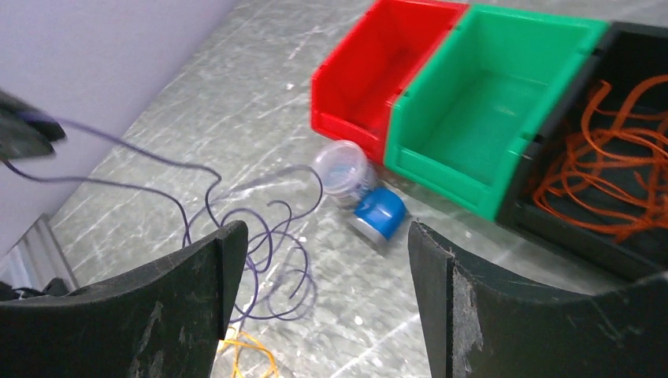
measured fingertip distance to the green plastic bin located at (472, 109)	29.1 cm.
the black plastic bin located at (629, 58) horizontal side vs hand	Right.
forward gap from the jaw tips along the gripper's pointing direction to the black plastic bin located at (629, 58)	17.8 cm.
